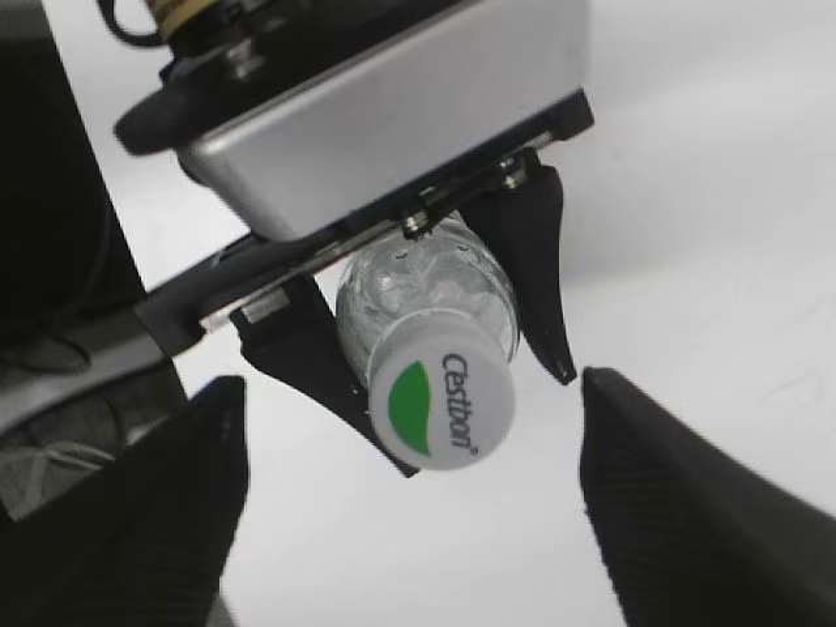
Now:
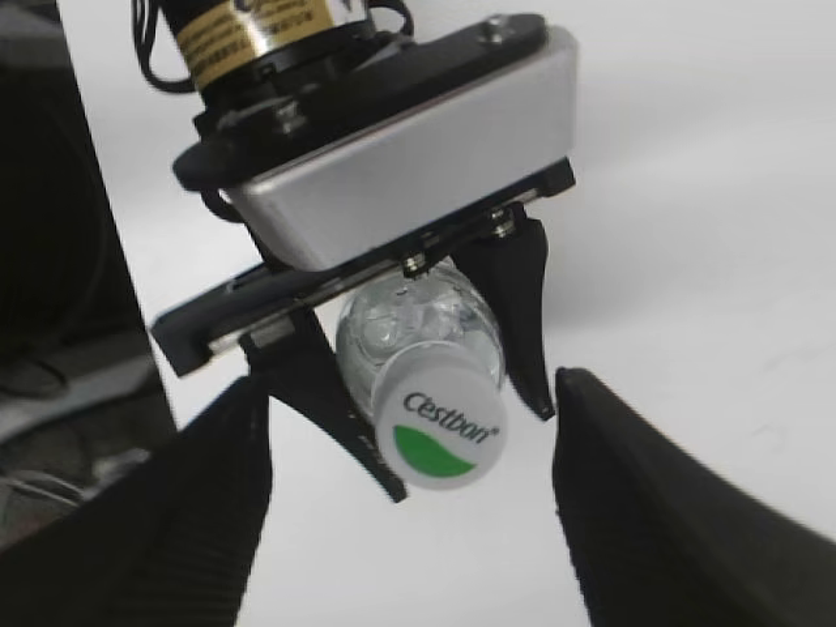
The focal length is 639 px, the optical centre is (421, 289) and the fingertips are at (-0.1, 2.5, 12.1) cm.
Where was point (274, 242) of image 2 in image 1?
[239, 209]
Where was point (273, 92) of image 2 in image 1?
[240, 34]
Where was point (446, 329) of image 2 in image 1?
[451, 293]
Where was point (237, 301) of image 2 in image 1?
[224, 274]
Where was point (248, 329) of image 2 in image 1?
[241, 303]
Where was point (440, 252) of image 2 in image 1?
[443, 209]
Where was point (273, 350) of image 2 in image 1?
[267, 325]
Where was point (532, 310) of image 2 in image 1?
[548, 267]
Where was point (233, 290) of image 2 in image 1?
[219, 263]
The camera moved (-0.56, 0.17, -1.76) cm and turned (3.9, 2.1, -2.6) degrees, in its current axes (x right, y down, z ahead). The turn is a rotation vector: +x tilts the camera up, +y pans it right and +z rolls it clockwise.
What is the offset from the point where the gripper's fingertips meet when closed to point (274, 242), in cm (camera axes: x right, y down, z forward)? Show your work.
In image 1: (239, 209)
Lens distortion: small
With the camera's turn undone = (239, 209) rotated by (-3.9, -2.1, 2.6) degrees = (218, 244)
Parallax in x = 218 - 274 = -56 px
Pixels from centre = 218 - 421 = -203 px
Depth = (focal length * move right - pixels from centre * move ahead) / parallax = (639 * (-0.56) - (-203) * (-1.76)) / (-56) = (-357.84 - 357.28) / (-56) = -715.12 / (-56) = 12.8 cm
Right of the camera = (x - centre x) * depth / focal length = (274 - 421) * 12.8 / 639 = -2.9 cm
Down from the camera = (y - centre y) * depth / focal length = (242 - 289) * 12.8 / 639 = -0.9 cm
Offset = (right, down, depth) - fingertips = (-2.9, -0.9, 12.8) - (-0.1, 2.5, 12.1) = (-2.8, -3.4, 0.7) cm
Between the fingers? no
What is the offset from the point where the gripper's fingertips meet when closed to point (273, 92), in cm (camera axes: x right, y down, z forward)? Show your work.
In image 1: (240, 34)
Lens distortion: small
With the camera's turn undone = (240, 34) rotated by (-3.9, -2.1, 2.6) degrees = (230, 72)
Parallax in x = 230 - 273 = -43 px
Pixels from centre = 230 - 421 = -191 px
Depth = (focal length * move right - pixels from centre * move ahead) / parallax = (639 * (-0.56) - (-191) * (-1.76)) / (-43) = (-357.84 - 336.16) / (-43) = -694 / (-43) = 16.1 cm
Right of the camera = (x - centre x) * depth / focal length = (273 - 421) * 16.1 / 639 = -3.7 cm
Down from the camera = (y - centre y) * depth / focal length = (92 - 289) * 16.1 / 639 = -5.0 cm
Offset = (right, down, depth) - fingertips = (-3.7, -5.0, 16.1) - (-0.1, 2.5, 12.1) = (-3.6, -7.5, 4.0) cm
Between the fingers? no
